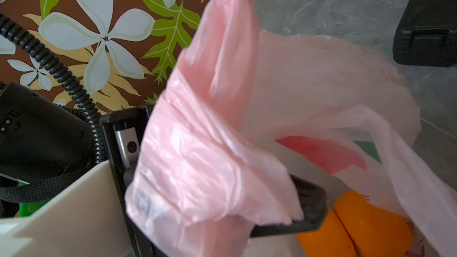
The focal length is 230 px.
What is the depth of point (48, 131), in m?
0.153
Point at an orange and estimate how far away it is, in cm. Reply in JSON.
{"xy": [327, 246], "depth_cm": 25.2}
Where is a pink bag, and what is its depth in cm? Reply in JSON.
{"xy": [185, 195], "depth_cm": 7.2}
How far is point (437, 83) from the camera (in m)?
0.321
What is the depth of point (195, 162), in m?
0.071
